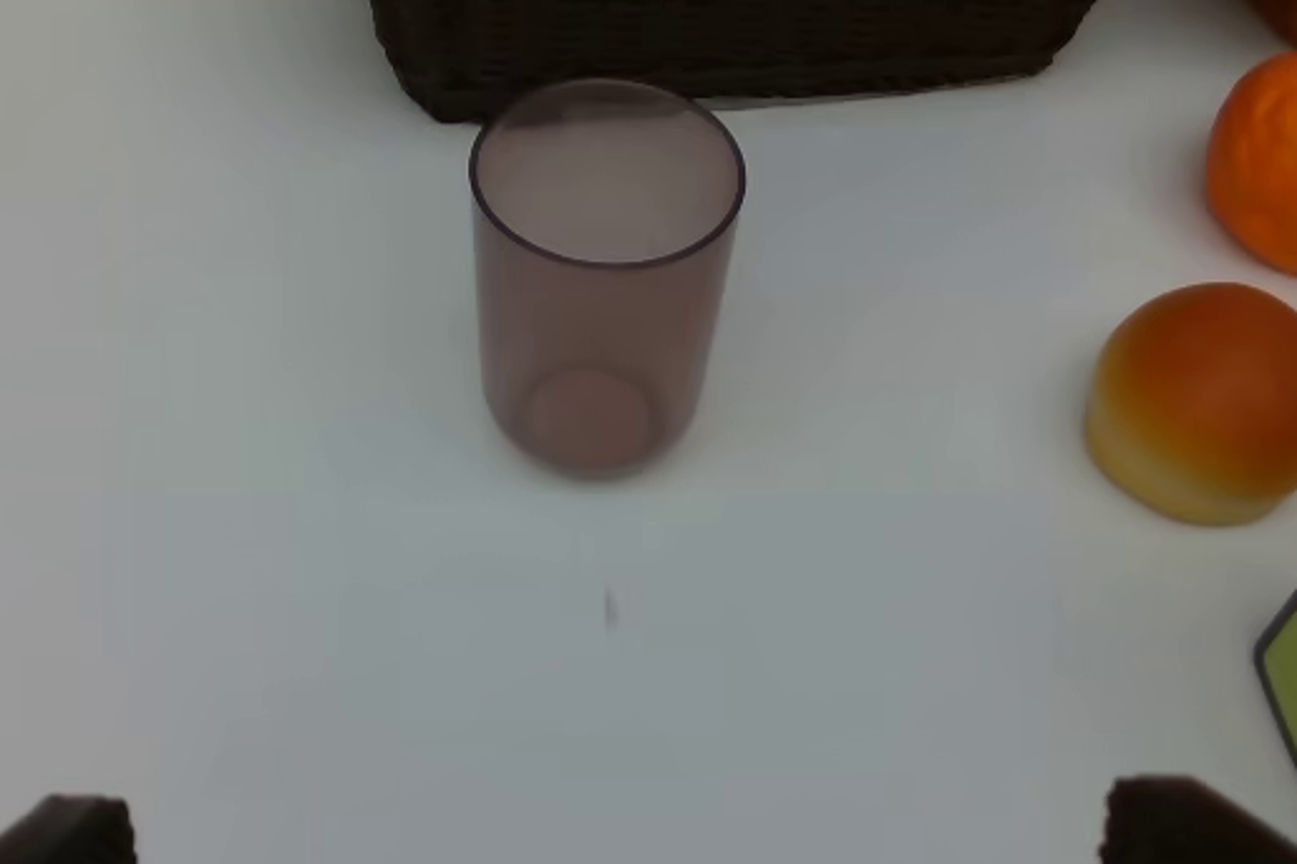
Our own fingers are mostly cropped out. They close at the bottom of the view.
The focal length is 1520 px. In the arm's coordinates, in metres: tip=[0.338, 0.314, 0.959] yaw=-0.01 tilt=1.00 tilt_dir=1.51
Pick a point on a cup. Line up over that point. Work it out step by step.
Cup: at (605, 273)
Going straight down, the gripper lands: below the picture
Error right in the picture ≈ 0.016 m
Error up in the picture ≈ 0.189 m
Picture right, in the arm's axes = (cos(yaw), sin(yaw)) = (cos(-0.01), sin(-0.01)) = (1.000, -0.010)
Picture up, in the arm's axes = (-sin(yaw), cos(yaw)) = (0.010, 1.000)
Move = error right × picture right + error up × picture up = 0.016 × (1.000, -0.010) + 0.189 × (0.010, 1.000) = (0.018, 0.189) m
Target = tip + move = (0.338, 0.314) + (0.018, 0.189) = (0.356, 0.503) m
Length of the move = √(0.018² + 0.189²) = 0.190 m
Lined up before the move (within 0.02 m)? 0.190 ≥ 0.02, so no
